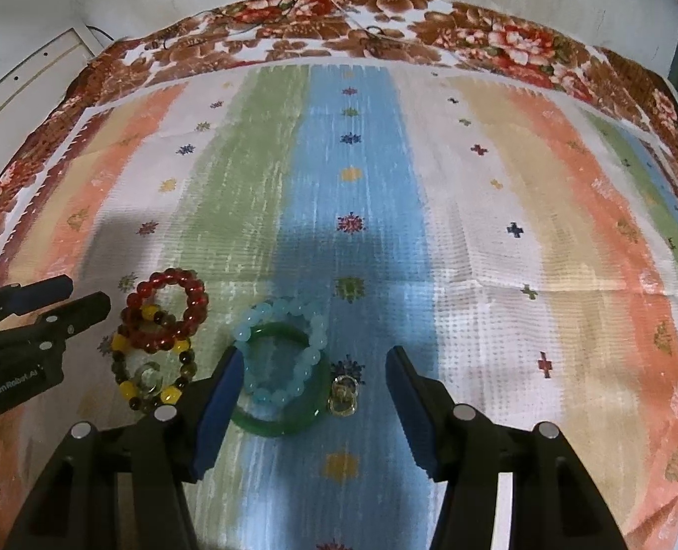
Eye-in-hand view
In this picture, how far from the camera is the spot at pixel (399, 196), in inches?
Somewhere near 10.0 in.

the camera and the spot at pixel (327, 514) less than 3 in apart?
No

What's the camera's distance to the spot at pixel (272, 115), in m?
Roughly 0.334 m.

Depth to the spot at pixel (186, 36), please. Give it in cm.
It's roughly 55.0 cm from the lens.

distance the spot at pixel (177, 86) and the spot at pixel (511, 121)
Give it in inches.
Close to 21.8 in.

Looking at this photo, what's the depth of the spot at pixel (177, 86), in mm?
Its depth is about 422 mm.

